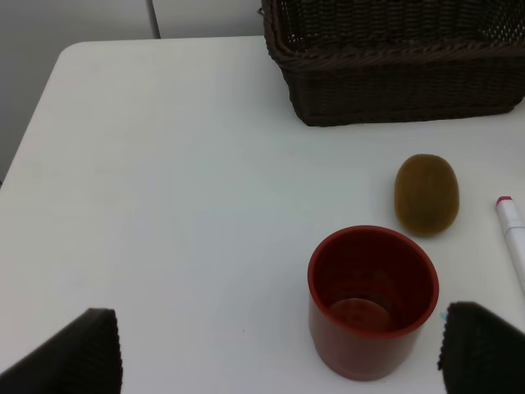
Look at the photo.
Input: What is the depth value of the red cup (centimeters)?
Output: 39.8 cm
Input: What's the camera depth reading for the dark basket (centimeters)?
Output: 48.8 cm
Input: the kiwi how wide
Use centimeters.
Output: 5.5 cm
